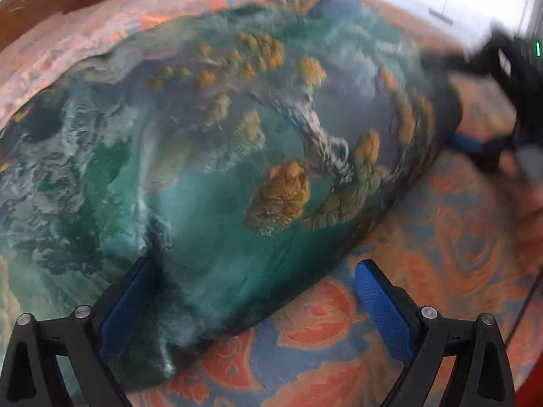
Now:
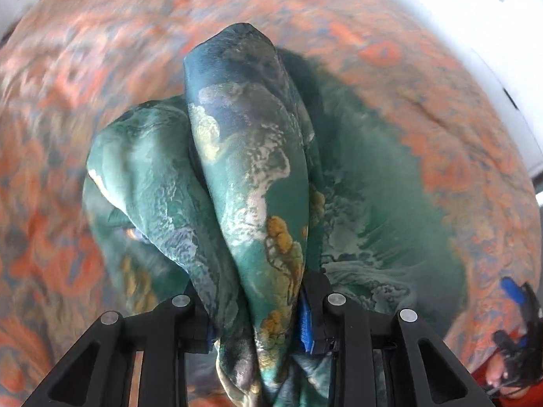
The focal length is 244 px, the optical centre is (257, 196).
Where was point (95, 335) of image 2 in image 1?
on the gripper
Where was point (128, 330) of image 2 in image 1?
on the gripper
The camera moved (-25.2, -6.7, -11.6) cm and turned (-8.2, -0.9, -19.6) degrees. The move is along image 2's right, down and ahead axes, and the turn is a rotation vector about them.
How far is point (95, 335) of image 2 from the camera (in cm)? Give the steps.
Same point in image 1: it moves with the camera, so can't triangulate
Estimated depth ≈ 5.5 cm
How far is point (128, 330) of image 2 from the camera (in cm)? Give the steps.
Same point in image 1: it moves with the camera, so can't triangulate
Estimated depth ≈ 6.5 cm
